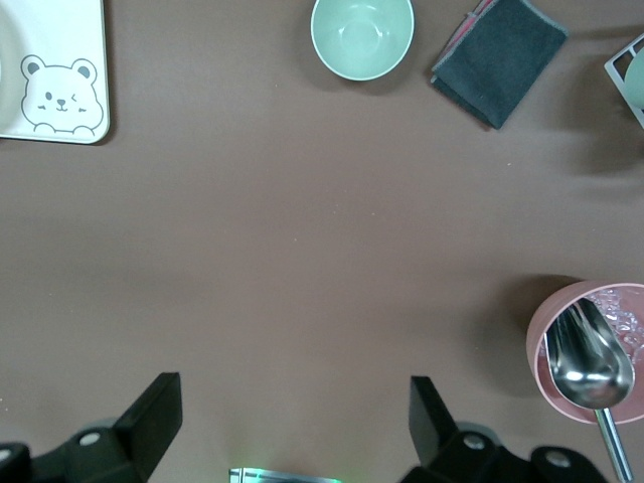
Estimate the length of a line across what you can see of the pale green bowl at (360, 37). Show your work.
Actual size ≈ 11.6 cm
Edge pixels: (313, 40), (411, 40)
Size in pixels = 411 - 313 = 98 px
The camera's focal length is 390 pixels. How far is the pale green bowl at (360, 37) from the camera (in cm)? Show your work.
Depth = focal length · actual size / size in pixels = 390 · 11.6 / 98 = 46.2 cm
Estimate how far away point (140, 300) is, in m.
0.601
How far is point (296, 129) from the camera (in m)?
0.532
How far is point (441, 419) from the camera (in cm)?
11.7
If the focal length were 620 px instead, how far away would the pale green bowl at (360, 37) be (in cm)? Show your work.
Depth = focal length · actual size / size in pixels = 620 · 11.6 / 98 = 73.4 cm
